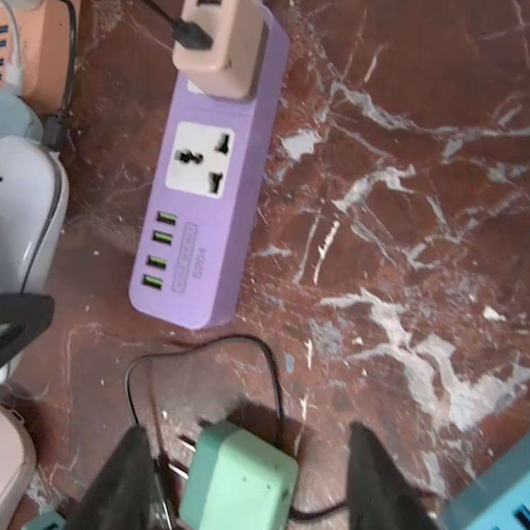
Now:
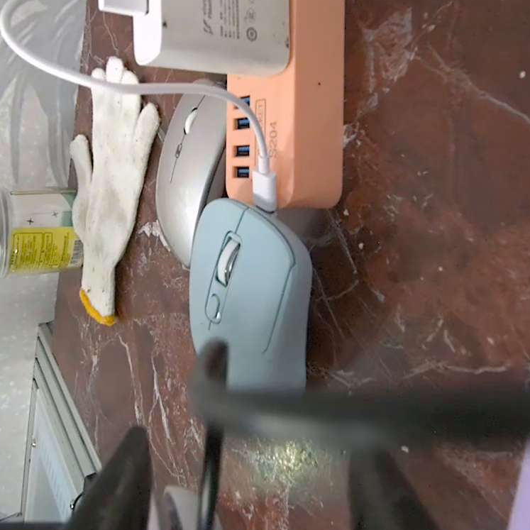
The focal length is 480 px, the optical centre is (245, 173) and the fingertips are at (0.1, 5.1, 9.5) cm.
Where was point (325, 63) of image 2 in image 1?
[66, 11]
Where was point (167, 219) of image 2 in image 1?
out of view
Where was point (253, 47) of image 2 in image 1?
out of view
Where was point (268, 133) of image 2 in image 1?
[21, 43]
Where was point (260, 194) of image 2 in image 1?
[10, 82]
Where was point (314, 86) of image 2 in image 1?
[57, 25]
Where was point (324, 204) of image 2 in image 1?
[55, 107]
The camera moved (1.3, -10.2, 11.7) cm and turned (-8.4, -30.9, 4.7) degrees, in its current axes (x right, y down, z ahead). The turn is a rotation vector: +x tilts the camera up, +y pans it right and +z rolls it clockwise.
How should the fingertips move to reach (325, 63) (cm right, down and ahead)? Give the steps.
Match in image 1: (66, 11)
Lens distortion: small, but non-square pixels can throw off triangulation
Depth ≈ 21.1 cm
Right of the camera ≈ 3.5 cm
Down from the camera ≈ -4.5 cm
Offset = (right, down, depth) − fingertips = (3.5, -4.5, 21.1) − (0.1, 5.1, 9.5) = (3.4, -9.6, 11.6) cm
Between the fingers? no
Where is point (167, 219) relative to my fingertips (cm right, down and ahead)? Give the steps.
Match in image 1: out of view, so can't triangulate
Depth ≈ 30.6 cm
Right of the camera ≈ -5.0 cm
Down from the camera ≈ 2.7 cm
Offset = (right, down, depth) − fingertips = (-5.0, 2.7, 30.6) − (0.1, 5.1, 9.5) = (-5.1, -2.4, 21.1) cm
Between the fingers? no
